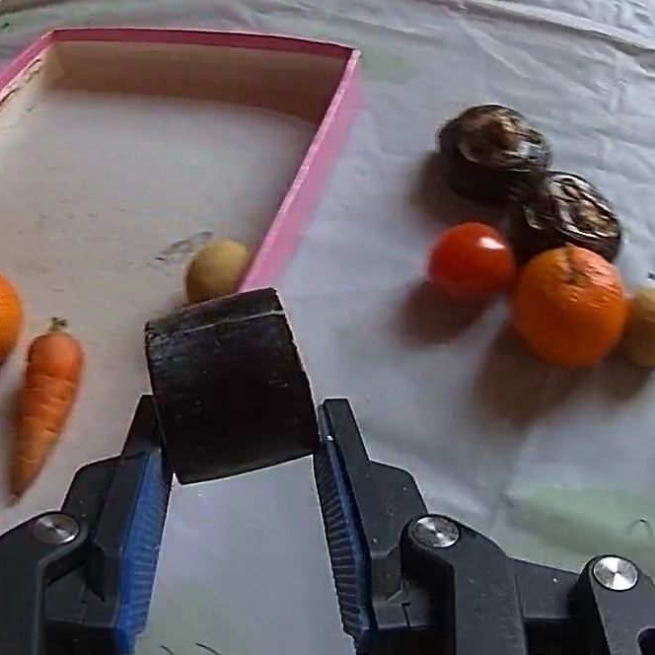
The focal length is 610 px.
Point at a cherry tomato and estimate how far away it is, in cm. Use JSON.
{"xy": [473, 266], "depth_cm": 19.2}
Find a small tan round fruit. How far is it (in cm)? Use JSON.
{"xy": [653, 329], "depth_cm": 16.2}
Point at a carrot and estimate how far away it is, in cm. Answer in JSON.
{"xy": [50, 383], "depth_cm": 19.1}
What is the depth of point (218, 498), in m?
0.175
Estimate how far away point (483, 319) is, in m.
0.199
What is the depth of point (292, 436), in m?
0.106
